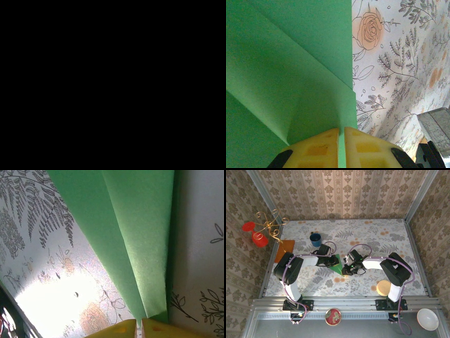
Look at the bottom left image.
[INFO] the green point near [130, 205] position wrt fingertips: Left 0 cm, then up 6 cm, then forward 1 cm
